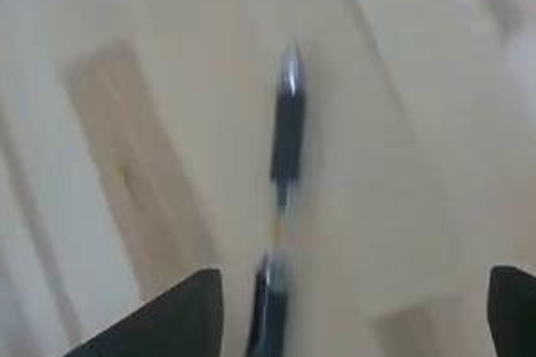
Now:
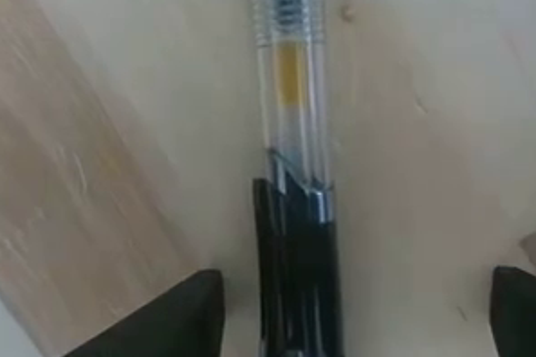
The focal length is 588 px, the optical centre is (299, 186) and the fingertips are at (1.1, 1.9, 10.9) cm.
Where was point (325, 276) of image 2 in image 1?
[279, 315]
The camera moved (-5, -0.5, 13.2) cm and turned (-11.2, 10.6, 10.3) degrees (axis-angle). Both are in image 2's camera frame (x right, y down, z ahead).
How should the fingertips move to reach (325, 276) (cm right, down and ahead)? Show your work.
In image 1: (279, 315)
Lens distortion: small
Without the rotation = (279, 315) rotated by (11.2, -10.6, -10.3) degrees = (183, 211)
Parallax in x = 183 - 325 = -142 px
Pixels from centre = 183 - 299 = -116 px
Depth = (focal length * move right - pixels from centre * move ahead) / parallax = (588 * (-5) - (-116) * 13.2) / (-142) = (-2940 - (-1531.2)) / (-142) = -1408.8 / (-142) = 9.9 cm
Right of the camera = (x - centre x) * depth / focal length = (325 - 299) * 9.9 / 588 = 0.4 cm
Down from the camera = (y - centre y) * depth / focal length = (276 - 186) * 9.9 / 588 = 1.5 cm
From the fingertips = (right, down, depth) - fingertips = (0.4, 1.5, 9.9) - (1.1, 1.9, 10.9) = (-0.7, -0.4, -1.0) cm
Would closing now pinch that exact spot? yes
